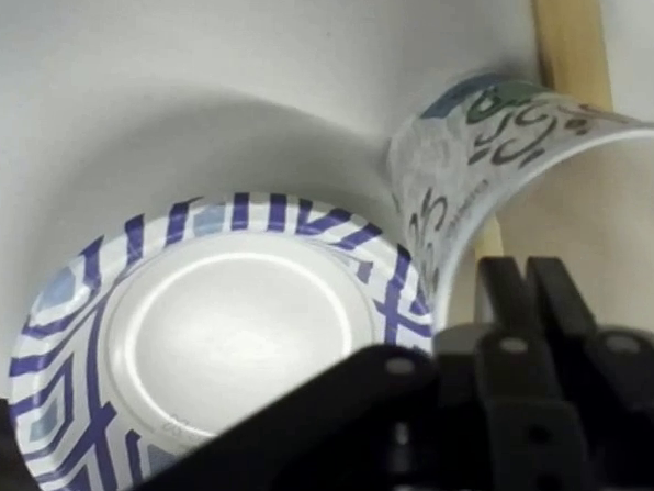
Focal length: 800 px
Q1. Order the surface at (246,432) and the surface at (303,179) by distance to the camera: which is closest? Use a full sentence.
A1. Between the surface at (246,432) and the surface at (303,179), the lens is nearest to the surface at (246,432).

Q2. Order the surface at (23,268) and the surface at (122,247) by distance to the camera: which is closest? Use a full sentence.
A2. Between the surface at (23,268) and the surface at (122,247), the lens is nearest to the surface at (122,247).

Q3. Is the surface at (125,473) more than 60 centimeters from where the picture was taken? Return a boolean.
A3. false

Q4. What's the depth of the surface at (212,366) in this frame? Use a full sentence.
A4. The z-distance from the camera to the surface at (212,366) is 30.6 centimeters.

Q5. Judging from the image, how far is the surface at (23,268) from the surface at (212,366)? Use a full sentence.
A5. In the real scene, the surface at (23,268) and the surface at (212,366) are separated by 7.5 centimeters, point to point.

